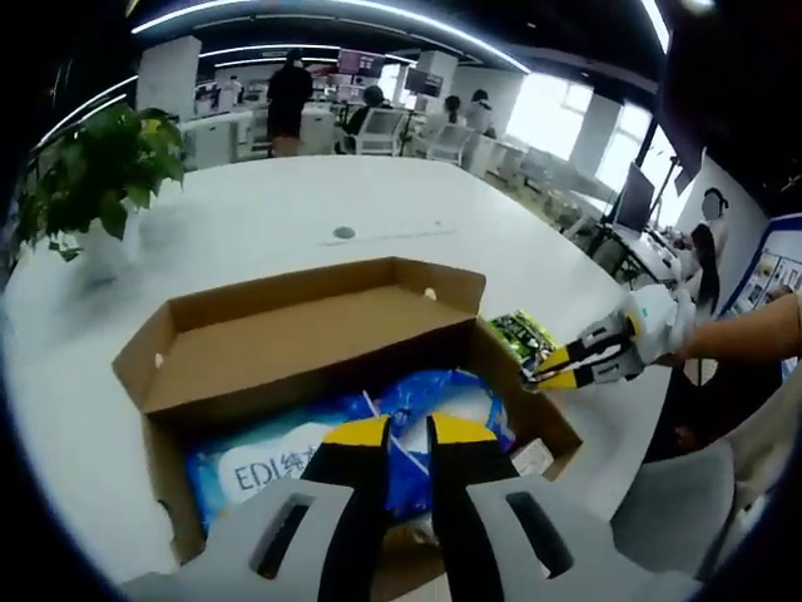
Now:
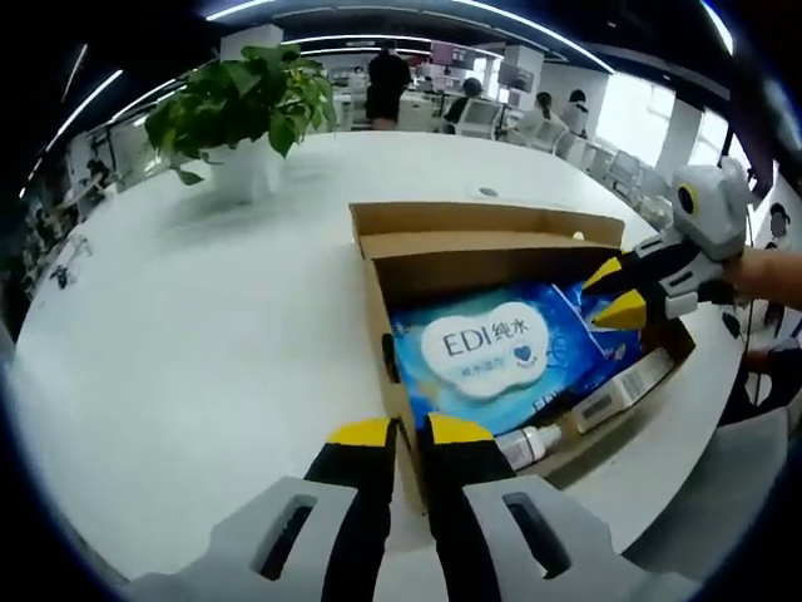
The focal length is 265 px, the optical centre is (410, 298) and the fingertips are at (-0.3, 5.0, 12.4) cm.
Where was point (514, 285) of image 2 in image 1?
[320, 399]
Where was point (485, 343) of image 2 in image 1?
[274, 476]
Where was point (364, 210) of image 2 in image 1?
[177, 304]
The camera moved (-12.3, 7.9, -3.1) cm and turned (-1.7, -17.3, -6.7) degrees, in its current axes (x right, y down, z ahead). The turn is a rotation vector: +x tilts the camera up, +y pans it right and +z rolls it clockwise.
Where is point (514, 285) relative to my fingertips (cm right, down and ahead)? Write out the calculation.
Match in image 1: (320, 399)
Lens distortion: too large to triangulate
Depth by eye ≈ 23.1 cm
Right of the camera ≈ 9.5 cm
Down from the camera ≈ -1.3 cm
Offset = (right, down, depth) − fingertips = (9.5, -1.3, 23.1) − (-0.3, 5.0, 12.4) = (9.8, -6.3, 10.7) cm
Between the fingers? no
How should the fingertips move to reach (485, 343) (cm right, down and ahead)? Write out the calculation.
Match in image 1: (274, 476)
Lens distortion: too large to triangulate
Depth by eye ≈ 19.7 cm
Right of the camera ≈ 5.8 cm
Down from the camera ≈ 3.4 cm
Offset = (right, down, depth) − fingertips = (5.8, 3.4, 19.7) − (-0.3, 5.0, 12.4) = (6.1, -1.6, 7.3) cm
Between the fingers? no
